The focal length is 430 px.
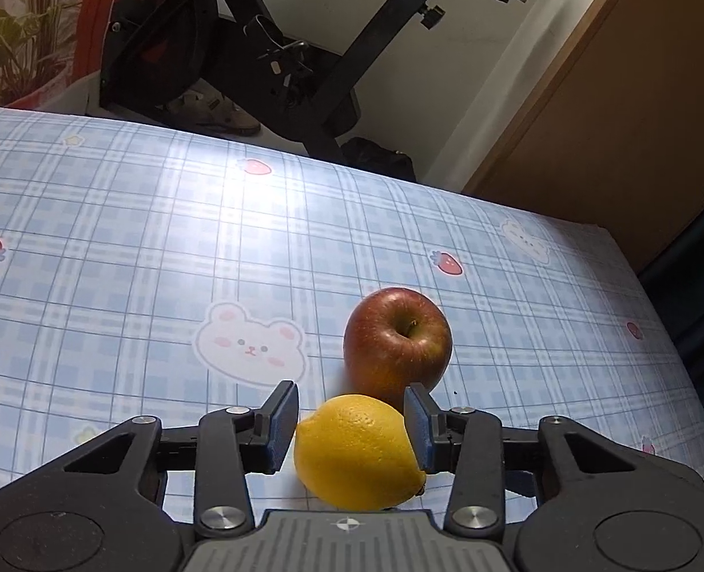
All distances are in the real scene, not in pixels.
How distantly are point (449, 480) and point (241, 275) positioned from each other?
0.598 feet

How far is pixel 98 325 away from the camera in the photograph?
0.682 ft

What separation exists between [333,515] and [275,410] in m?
0.054

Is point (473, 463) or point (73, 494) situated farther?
point (473, 463)

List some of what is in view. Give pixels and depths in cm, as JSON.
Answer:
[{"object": "lemon", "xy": [358, 452], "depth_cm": 17.2}]

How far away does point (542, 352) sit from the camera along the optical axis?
332 millimetres

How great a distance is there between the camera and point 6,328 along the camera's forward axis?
18.0cm

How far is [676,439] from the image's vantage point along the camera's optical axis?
1.109 ft

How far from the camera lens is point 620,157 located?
0.484m

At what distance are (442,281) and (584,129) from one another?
0.342 meters

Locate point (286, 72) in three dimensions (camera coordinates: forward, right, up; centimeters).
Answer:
(66.9, -11.2, 36.9)

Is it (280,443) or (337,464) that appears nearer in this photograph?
(280,443)

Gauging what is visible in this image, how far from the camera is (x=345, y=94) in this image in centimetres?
85.8

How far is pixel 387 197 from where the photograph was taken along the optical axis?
15.19 inches

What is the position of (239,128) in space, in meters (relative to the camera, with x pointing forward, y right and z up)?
(1.111, -0.313, 0.440)

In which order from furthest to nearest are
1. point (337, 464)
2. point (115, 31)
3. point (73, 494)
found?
1. point (115, 31)
2. point (337, 464)
3. point (73, 494)

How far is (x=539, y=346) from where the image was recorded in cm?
33.6

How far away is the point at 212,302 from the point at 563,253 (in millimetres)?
393
